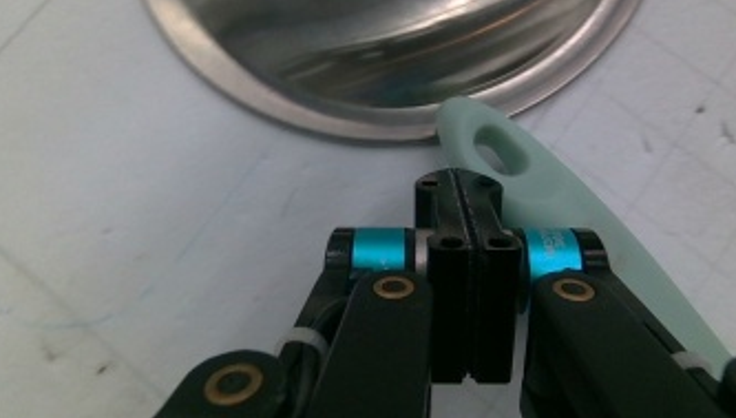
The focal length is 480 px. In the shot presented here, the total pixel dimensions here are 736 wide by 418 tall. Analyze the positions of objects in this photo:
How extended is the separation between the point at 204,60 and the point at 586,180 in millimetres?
101

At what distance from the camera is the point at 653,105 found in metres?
0.12

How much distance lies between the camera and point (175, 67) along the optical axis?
0.424ft

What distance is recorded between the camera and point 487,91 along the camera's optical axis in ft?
0.38

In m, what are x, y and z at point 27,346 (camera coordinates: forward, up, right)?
(0.124, -0.033, -0.082)

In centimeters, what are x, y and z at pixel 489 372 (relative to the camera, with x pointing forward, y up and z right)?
(7.5, -2.6, 1.9)

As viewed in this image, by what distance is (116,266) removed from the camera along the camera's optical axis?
0.12 metres

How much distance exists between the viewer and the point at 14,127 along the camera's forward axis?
0.13 metres

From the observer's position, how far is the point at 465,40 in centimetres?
11.7

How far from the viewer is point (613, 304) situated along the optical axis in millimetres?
63

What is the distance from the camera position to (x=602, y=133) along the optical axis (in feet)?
0.38

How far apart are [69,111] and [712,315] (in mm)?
168

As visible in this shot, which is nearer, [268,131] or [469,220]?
[469,220]

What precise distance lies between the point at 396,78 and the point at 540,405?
0.08m

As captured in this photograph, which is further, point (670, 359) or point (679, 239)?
point (679, 239)

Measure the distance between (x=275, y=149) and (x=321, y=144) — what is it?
0.47 inches

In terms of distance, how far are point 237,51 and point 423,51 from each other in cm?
4.7

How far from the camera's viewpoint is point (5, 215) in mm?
129

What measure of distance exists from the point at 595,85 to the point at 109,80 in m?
0.13

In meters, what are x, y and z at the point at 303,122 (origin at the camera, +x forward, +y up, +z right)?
(0.121, 0.022, -0.016)

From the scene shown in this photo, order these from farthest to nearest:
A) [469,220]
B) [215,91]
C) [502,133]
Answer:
[215,91]
[502,133]
[469,220]

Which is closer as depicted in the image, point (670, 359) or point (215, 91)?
point (670, 359)

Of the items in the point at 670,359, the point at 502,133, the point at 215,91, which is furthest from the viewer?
the point at 215,91
